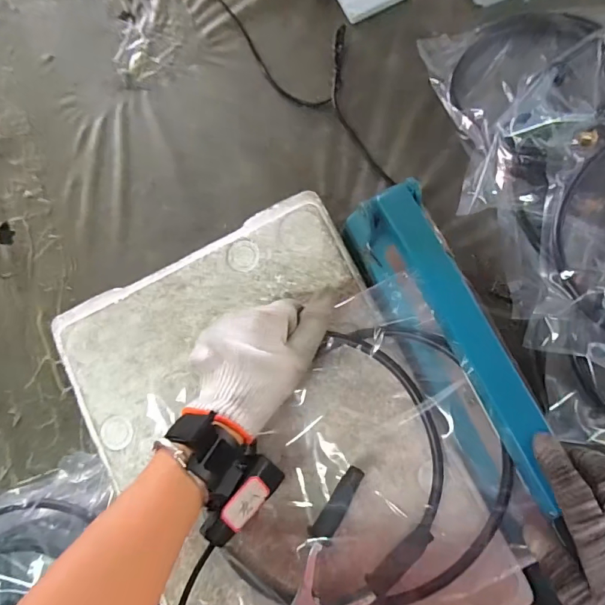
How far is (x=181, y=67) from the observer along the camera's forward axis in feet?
1.82

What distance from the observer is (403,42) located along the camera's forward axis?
0.52m

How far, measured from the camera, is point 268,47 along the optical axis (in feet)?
1.78

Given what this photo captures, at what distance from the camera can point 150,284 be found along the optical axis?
1.410ft

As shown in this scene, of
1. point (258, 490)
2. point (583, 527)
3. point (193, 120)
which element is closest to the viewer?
point (583, 527)

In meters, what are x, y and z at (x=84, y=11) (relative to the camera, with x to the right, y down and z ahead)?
(-0.264, -0.352, 0.586)

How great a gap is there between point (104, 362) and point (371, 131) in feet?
1.20

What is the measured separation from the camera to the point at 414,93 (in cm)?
50.0

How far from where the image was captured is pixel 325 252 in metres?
0.41

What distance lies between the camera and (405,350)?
1.272ft

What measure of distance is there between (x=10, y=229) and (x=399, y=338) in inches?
18.00

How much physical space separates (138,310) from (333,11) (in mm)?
411

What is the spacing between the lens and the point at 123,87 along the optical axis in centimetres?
55.3

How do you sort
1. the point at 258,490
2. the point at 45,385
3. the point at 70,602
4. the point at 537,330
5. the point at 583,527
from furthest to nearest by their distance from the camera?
the point at 45,385
the point at 537,330
the point at 258,490
the point at 583,527
the point at 70,602

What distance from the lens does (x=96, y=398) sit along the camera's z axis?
0.41 meters

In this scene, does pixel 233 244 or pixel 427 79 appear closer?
pixel 233 244

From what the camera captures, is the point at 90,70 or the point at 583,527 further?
the point at 90,70

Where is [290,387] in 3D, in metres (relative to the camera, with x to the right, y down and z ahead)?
(-0.009, 0.069, 0.346)

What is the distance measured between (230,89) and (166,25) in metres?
0.12

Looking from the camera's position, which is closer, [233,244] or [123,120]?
[233,244]

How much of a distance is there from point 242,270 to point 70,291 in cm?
22.2

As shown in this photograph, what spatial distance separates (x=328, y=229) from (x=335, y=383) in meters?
0.14

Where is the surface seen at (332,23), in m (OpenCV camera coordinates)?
(0.037, -0.319, 0.534)
